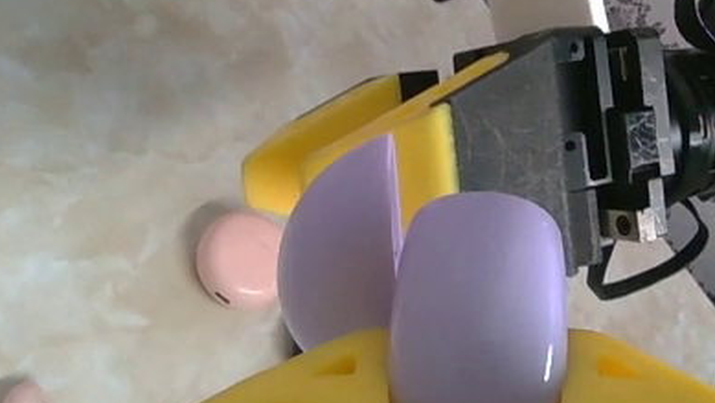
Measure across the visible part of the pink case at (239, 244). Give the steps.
Actual size ≈ 4.8 cm
Edge pixels: (232, 307), (243, 210)
Apparent size = √((243 − 232)² + (307 − 210)²) = 98 px
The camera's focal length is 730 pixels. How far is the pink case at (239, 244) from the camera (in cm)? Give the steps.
Distance from the camera = focal length × actual size / apparent size = 730 × 4.8 / 98 = 35.8 cm
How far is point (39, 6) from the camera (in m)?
0.362
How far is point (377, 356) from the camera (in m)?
0.082
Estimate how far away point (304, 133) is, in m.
0.225
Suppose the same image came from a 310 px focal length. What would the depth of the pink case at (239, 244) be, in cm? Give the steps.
Distance from the camera = focal length × actual size / apparent size = 310 × 4.8 / 98 = 15.2 cm
